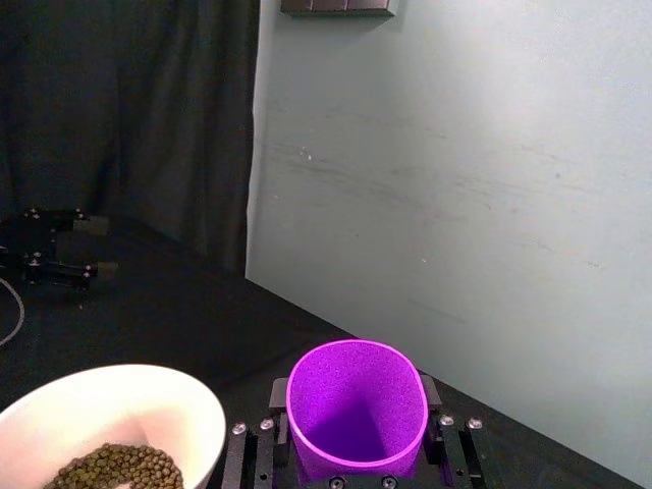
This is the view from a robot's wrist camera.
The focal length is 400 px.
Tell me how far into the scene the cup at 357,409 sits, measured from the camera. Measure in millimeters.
Approx. 168mm
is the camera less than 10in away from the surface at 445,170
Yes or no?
No
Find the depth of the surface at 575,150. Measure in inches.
Approx. 23.7in
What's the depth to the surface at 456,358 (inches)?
Approx. 30.1in
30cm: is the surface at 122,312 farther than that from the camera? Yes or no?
Yes
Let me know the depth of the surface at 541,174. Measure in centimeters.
Approx. 63.2cm
